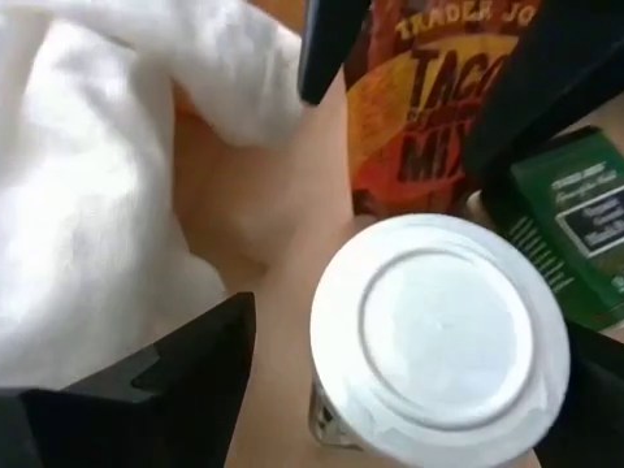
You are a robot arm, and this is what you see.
What distance along the pointing axis separates the jaws from the taco seasoning packet seen at (433,46)? Tell me briefly.

0.044 m in the pointing direction.

To get the tool pointing straight at the taco seasoning packet seen at (433,46), which way do I go and by how much? Use a full sentence.

Move 0.023 m to the right and 0.067 m up to align with the taco seasoning packet seen at (433,46).

Could you tell me the side and height adjustment to line the gripper up with the white cloth seen at (55,277)? Tell me briefly.

Translate 0.052 m to the left and 0.027 m up.

Is the gap between the fingertips and the white lid seen at (440,339) smaller than 0.026 m?

No.

Depth reading at the white cloth seen at (55,277)? Tell me briefly.

I'd estimate 0.066 m.

